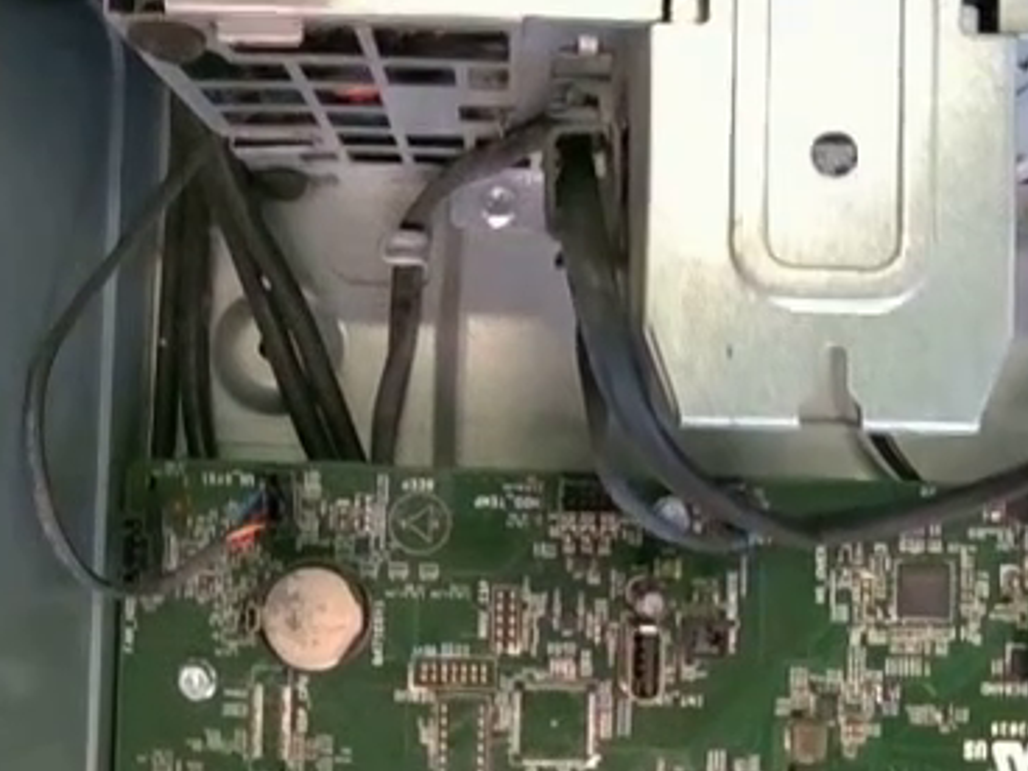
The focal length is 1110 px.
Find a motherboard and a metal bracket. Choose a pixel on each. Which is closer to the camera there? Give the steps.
Motherboard: pixel (993, 769), depth ≈ 22.2 cm
Metal bracket: pixel (825, 160), depth ≈ 14.5 cm
Compare the depths: 14.5 < 22.2
Answer: metal bracket
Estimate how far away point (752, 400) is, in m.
0.143
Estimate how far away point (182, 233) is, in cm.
24.0
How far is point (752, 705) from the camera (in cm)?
22.3
